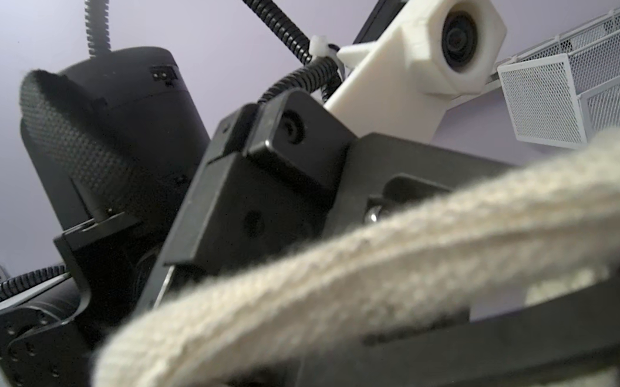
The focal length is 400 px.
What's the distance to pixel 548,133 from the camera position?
45.8 centimeters.
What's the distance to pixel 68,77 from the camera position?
14.2 centimeters.
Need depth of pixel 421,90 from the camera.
14.1 centimeters.
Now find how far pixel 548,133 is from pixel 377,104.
42.1 centimeters.
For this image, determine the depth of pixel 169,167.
15.4 centimeters.
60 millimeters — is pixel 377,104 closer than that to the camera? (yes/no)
No.
